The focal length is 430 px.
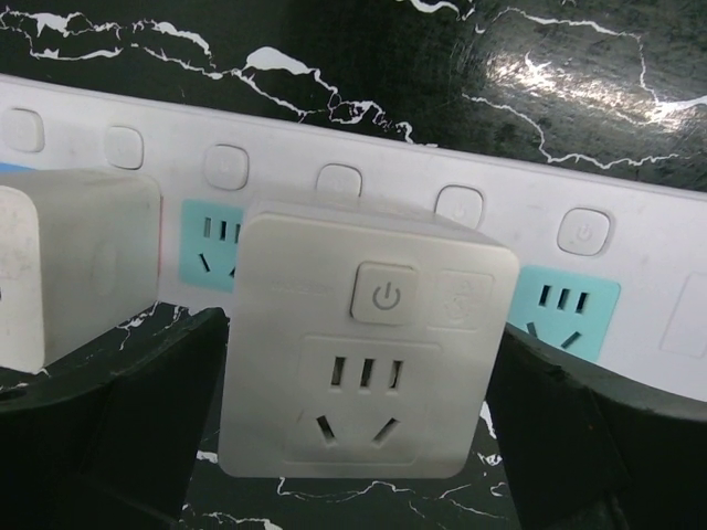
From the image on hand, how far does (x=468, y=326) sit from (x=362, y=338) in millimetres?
23

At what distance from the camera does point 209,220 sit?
0.529 feet

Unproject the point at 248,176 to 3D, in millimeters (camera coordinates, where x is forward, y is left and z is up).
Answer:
(154, 38, 33)

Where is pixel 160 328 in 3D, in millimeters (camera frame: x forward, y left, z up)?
(213, 97, -30)

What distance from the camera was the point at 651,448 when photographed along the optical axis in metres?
0.06

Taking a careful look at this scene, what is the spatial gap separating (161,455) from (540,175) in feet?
0.45

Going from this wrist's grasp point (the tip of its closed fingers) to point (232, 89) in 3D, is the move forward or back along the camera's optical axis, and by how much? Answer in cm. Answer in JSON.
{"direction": "forward", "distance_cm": 2.8}

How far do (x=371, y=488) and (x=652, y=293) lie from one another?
15.8 centimetres

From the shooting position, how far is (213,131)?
153 mm

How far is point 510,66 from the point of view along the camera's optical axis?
0.16 metres

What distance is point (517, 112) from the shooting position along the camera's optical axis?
0.532 ft

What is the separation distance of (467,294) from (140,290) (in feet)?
0.42

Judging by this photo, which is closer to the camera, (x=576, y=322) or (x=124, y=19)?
(x=576, y=322)

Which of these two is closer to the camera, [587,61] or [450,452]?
[450,452]

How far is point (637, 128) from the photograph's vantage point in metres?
0.16

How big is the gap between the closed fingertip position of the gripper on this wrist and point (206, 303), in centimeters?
6.2

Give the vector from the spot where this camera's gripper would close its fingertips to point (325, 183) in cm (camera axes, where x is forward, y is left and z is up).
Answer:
(0.1, 0.8, 4.9)

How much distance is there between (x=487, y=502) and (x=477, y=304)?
6.52 inches

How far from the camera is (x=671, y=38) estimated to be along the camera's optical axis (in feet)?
0.49

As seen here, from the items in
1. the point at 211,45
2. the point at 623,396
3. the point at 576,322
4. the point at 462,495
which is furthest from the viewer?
the point at 462,495

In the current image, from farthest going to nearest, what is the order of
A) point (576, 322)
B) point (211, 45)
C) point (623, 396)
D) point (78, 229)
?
point (211, 45), point (576, 322), point (78, 229), point (623, 396)

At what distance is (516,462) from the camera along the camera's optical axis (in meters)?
0.11

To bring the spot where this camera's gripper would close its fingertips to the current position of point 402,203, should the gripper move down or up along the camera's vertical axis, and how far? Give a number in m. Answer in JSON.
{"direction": "up", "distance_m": 0.042}

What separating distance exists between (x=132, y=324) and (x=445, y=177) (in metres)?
0.17

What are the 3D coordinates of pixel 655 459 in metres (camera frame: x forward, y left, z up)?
(0.062, -0.043, -0.028)

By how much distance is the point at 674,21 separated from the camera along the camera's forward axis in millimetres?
147

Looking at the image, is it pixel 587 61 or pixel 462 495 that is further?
pixel 462 495
